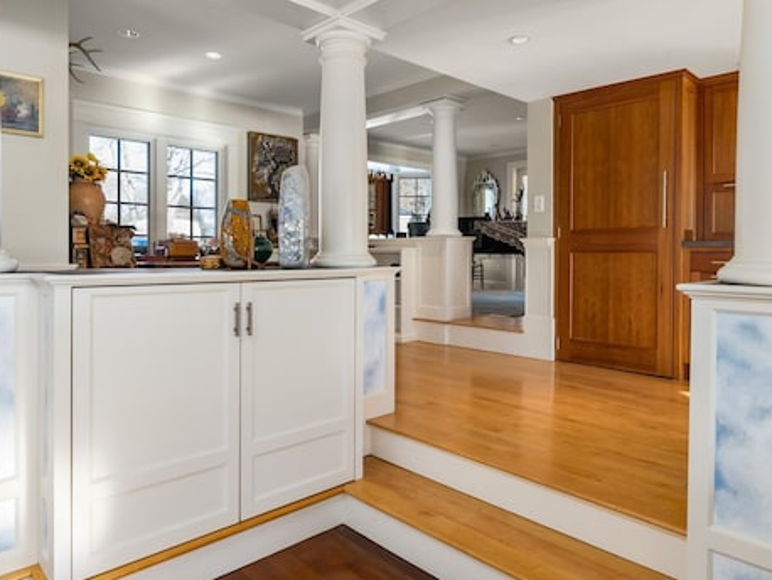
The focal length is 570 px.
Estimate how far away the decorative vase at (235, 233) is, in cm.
234.6
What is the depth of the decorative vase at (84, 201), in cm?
327.7
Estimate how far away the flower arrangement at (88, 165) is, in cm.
335.5
